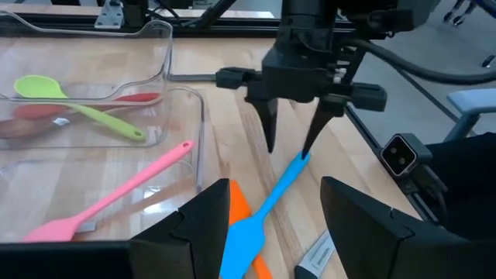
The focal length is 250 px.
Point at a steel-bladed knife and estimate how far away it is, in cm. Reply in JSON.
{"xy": [321, 258], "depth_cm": 26.4}
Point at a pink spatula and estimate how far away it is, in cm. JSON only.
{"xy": [57, 231], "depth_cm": 23.9}
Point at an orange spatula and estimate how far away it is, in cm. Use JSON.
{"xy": [240, 210], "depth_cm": 29.1}
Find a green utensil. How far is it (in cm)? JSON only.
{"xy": [35, 86], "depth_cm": 36.1}
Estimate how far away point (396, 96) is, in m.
2.153
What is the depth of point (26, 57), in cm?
46.1
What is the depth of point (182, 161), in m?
0.334
